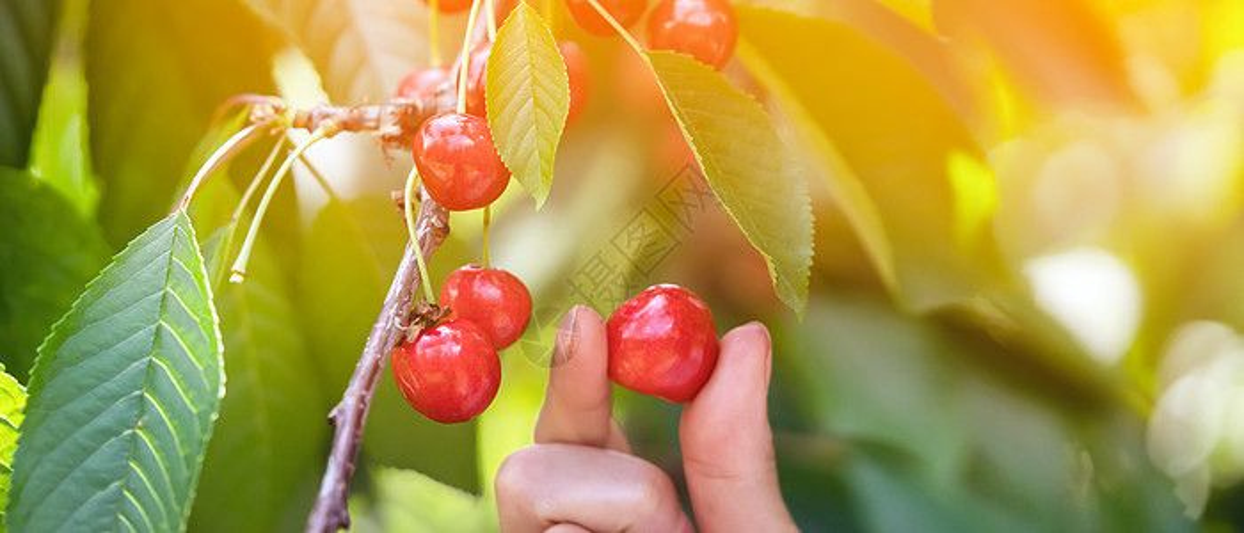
Edge to edge, how wide is the red cherry at pixel (663,343), in mm? -> 23
What's the overall length of the cherry stem at pixel (267,199), in mm? -> 32
